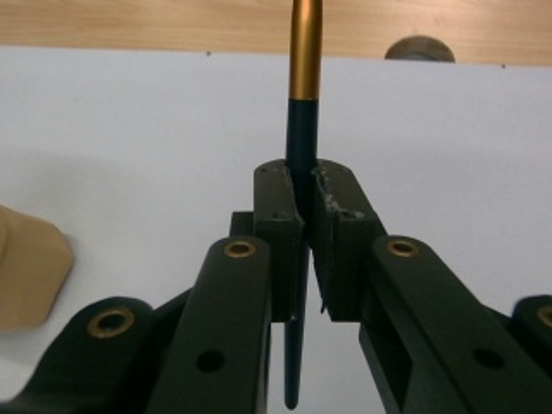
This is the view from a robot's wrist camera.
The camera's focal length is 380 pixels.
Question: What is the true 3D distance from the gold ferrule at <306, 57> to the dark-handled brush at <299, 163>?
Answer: roughly 0.027 metres

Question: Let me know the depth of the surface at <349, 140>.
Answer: roughly 0.231 metres

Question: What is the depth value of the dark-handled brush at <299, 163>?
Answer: roughly 0.103 metres

